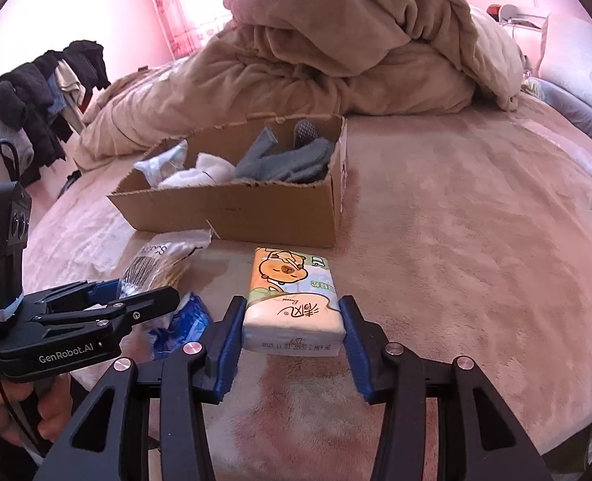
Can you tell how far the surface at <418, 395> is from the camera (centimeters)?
5 centimeters
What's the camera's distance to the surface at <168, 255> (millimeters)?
172 millimeters
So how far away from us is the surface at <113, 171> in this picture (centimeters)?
50 centimeters
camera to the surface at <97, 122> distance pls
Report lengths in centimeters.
54 centimeters
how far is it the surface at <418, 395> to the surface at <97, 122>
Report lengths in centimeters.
94 centimeters
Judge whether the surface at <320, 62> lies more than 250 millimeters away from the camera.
Yes
